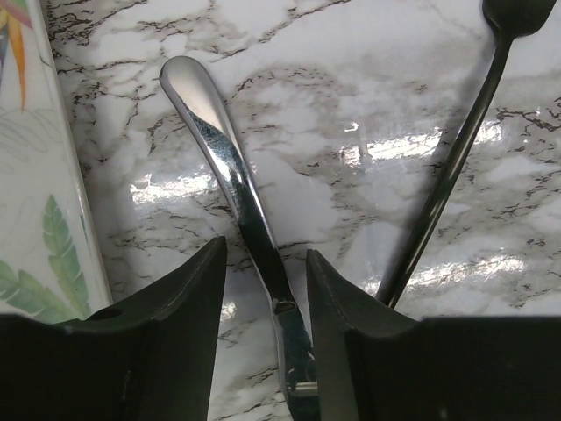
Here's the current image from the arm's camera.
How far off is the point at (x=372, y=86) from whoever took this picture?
14.0 centimeters
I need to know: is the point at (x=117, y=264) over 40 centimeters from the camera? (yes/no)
No
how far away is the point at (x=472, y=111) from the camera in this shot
13.6 centimeters
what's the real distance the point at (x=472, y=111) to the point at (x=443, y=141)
1.5 centimeters
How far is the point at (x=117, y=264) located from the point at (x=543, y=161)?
19.3 centimeters
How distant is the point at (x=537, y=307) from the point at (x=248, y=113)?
16.0 centimeters
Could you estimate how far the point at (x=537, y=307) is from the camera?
15.9 centimeters
